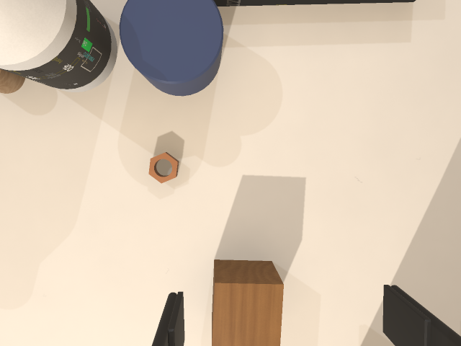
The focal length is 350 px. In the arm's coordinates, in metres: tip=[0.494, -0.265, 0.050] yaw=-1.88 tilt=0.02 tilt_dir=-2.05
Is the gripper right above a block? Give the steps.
Block: at (246, 303)
Where the gripper would land: (244, 219)
Offset right in the image ~ -0.003 m
Offset up in the image ~ -0.045 m
Image right, in the arm's axes = (cos(yaw), sin(yaw)) = (cos(-1.88), sin(-1.88)) = (-0.304, -0.953)
Image up, in the arm's axes = (-sin(yaw), cos(yaw)) = (0.953, -0.304)
Move = offset right * image right + offset up * image up = -0.003 * (-0.304, -0.953) + (-0.045) * (0.953, -0.304) = (-0.042, 0.017) m
Target = tip + move = (0.494, -0.265) + (-0.042, 0.017) = (0.452, -0.248) m
Distance to move = sqrt((-0.042)**2 + 0.017**2) = 0.045 m
Lined up (within 0.02 m)? 0.045 >= 0.02, so no
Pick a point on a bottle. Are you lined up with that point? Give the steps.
Bottle: at (57, 42)
Where the gripper would land: (244, 219)
Offset right in the image ~ -0.095 m
Offset up in the image ~ 0.106 m
Image right, in the arm's axes = (cos(yaw), sin(yaw)) = (cos(-1.88), sin(-1.88)) = (-0.304, -0.953)
Image up, in the arm's axes = (-sin(yaw), cos(yaw)) = (0.953, -0.304)
Move = offset right * image right + offset up * image up = -0.095 * (-0.304, -0.953) + 0.106 * (0.953, -0.304) = (0.130, 0.058) m
Target = tip + move = (0.494, -0.265) + (0.130, 0.058) = (0.624, -0.207) m
Distance to move = sqrt(0.130**2 + 0.058**2) = 0.142 m
Lined up (within 0.02 m)? 0.142 >= 0.02, so no
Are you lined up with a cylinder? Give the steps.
Cylinder: at (173, 42)
Where the gripper would land: (244, 219)
Offset right in the image ~ -0.043 m
Offset up in the image ~ 0.114 m
Image right, in the arm's axes = (cos(yaw), sin(yaw)) = (cos(-1.88), sin(-1.88)) = (-0.304, -0.953)
Image up, in the arm's axes = (-sin(yaw), cos(yaw)) = (0.953, -0.304)
Move = offset right * image right + offset up * image up = -0.043 * (-0.304, -0.953) + 0.114 * (0.953, -0.304) = (0.122, 0.006) m
Target = tip + move = (0.494, -0.265) + (0.122, 0.006) = (0.616, -0.259) m
Distance to move = sqrt(0.122**2 + 0.006**2) = 0.122 m
Lined up (within 0.02 m)? 0.122 >= 0.02, so no
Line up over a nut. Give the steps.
Nut: at (155, 171)
Where the gripper would land: (244, 219)
Offset right in the image ~ -0.063 m
Offset up in the image ~ 0.037 m
Image right, in the arm's axes = (cos(yaw), sin(yaw)) = (cos(-1.88), sin(-1.88)) = (-0.304, -0.953)
Image up, in the arm's axes = (-sin(yaw), cos(yaw)) = (0.953, -0.304)
Move = offset right * image right + offset up * image up = -0.063 * (-0.304, -0.953) + 0.037 * (0.953, -0.304) = (0.054, 0.049) m
Target = tip + move = (0.494, -0.265) + (0.054, 0.049) = (0.548, -0.216) m
Distance to move = sqrt(0.054**2 + 0.049**2) = 0.073 m
Lined up already (within 0.02 m)? 0.073 >= 0.02, so no
